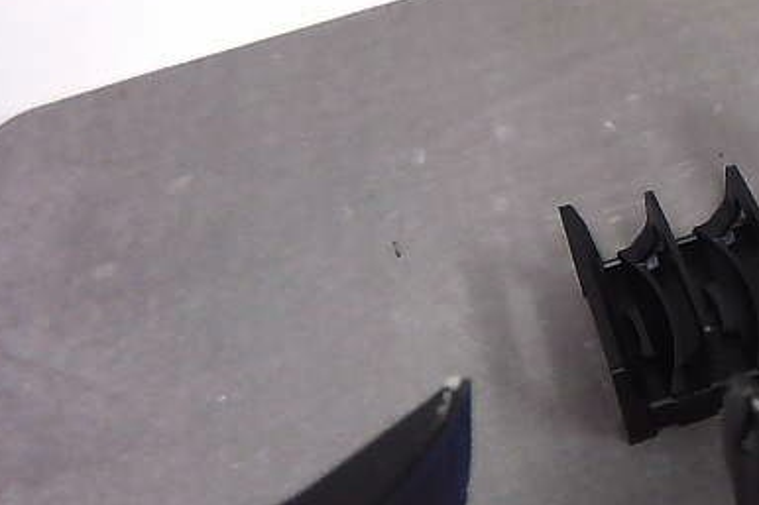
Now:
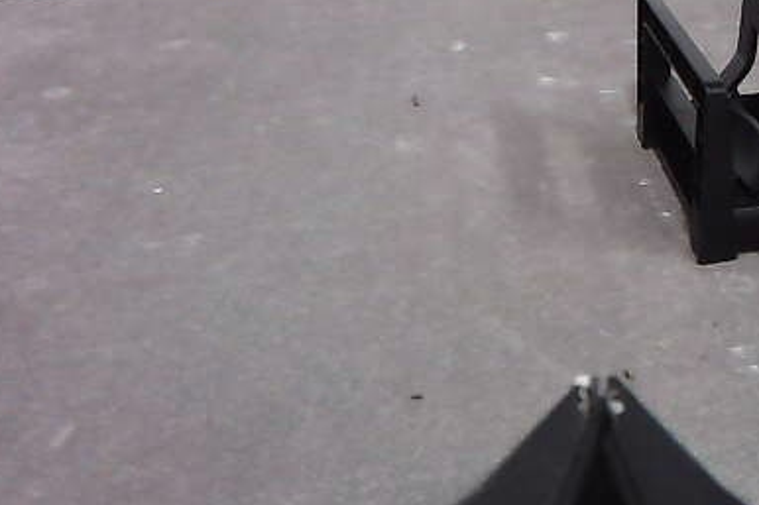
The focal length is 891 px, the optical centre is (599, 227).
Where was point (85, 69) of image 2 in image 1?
[117, 232]
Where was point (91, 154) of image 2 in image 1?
[159, 356]
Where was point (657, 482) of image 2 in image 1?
on the gripper
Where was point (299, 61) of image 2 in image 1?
[291, 199]
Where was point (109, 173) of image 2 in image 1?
[180, 380]
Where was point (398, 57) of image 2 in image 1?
[372, 182]
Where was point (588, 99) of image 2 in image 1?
[537, 229]
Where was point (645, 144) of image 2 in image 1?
[586, 294]
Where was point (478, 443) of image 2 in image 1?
out of view
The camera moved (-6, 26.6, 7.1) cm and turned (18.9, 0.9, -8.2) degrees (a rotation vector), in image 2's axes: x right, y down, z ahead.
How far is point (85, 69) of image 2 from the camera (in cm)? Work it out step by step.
Match in image 1: (117, 232)
Lens distortion: small
With the camera's turn undone = (117, 232) rotated by (-18.9, -0.9, 8.2) degrees = (59, 462)
Disparity in y = 462 - 69 = 393 px
Pixels from centre = 462 - 227 = 235 px
Depth = (focal length * move down - pixels from centre * move ahead) / disparity = (891 * 26.6 - 235 * 7.1) / 393 = (23700.6 - 1668.5) / 393 = 22032.1 / 393 = 56.1 cm
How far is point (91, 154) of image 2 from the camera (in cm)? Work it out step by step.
Match in image 1: (159, 356)
Lens distortion: small
With the camera's turn undone = (159, 356) rotated by (-18.9, -0.9, 8.2) degrees = (59, 609)
Disparity in y = 609 - 154 = 455 px
Pixels from centre = 609 - 227 = 382 px
Depth = (focal length * move down - pixels from centre * move ahead) / disparity = (891 * 26.6 - 382 * 7.1) / 455 = (23700.6 - 2712.2) / 455 = 20988.4 / 455 = 46.1 cm
